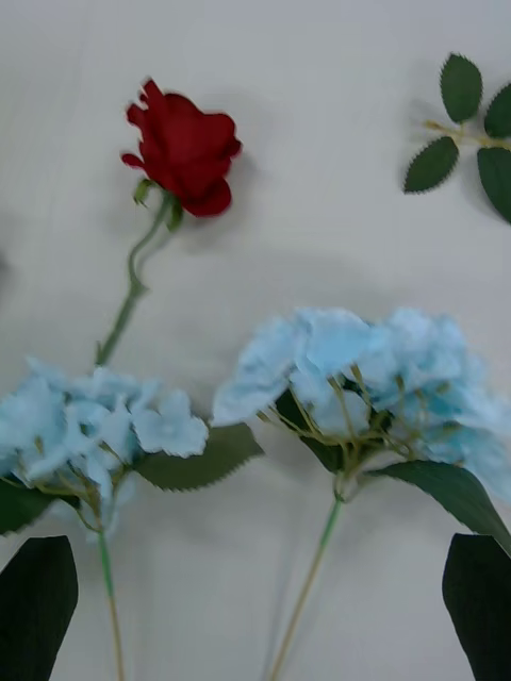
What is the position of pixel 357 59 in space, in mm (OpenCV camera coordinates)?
(84, -222, 325)

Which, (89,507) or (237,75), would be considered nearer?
(89,507)

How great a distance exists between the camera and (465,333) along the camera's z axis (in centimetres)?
28.6

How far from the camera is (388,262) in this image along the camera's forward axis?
30.2 centimetres

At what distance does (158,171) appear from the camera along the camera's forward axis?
0.933ft

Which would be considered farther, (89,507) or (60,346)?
(60,346)

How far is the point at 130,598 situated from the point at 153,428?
14.5 centimetres

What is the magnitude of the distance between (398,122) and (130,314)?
25.3 centimetres

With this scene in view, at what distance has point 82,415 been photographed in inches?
9.88

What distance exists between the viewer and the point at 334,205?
12.38 inches

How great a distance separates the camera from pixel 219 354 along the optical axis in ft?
1.041

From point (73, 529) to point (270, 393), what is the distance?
212 millimetres

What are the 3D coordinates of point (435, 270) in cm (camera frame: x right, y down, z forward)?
(13.2, -5.0, 29.5)

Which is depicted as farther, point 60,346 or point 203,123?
point 60,346

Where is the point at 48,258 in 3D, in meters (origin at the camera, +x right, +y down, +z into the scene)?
(-0.172, -0.072, 0.356)

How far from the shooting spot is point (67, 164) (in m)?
0.364

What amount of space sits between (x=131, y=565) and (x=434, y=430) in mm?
238

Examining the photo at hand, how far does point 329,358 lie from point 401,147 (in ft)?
0.632

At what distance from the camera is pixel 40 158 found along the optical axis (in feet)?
1.214

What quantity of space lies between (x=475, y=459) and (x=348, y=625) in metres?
0.145

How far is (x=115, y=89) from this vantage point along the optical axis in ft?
1.194
